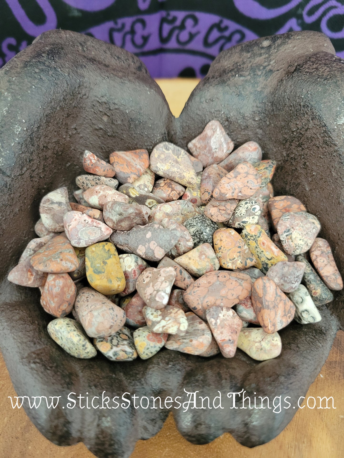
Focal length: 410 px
Prompt: What would a ruler say the leopard skin jasper stone at x=146, y=241 is, lengthwise?
Response: 1.2 inches

Prompt: What would a ruler say the yellow tumbled stone at x=104, y=268 is, lengthwise?
Response: 0.9 inches

Prompt: What would a ruler say the orange spotted stone at x=217, y=291 is, lengthwise?
Response: 1.2 inches

Prompt: Edge to edge, how wide is the leopard skin jasper stone at x=146, y=241?
Response: 0.6 inches

Prompt: Range to the yellow tumbled stone at x=104, y=268?
Response: 6.9 inches

Prompt: Any idea how wide the yellow tumbled stone at x=104, y=268 is?
Response: 0.6 inches

Prompt: Depth of the orange spotted stone at x=217, y=291 from the viewer?
Response: 6.8 inches

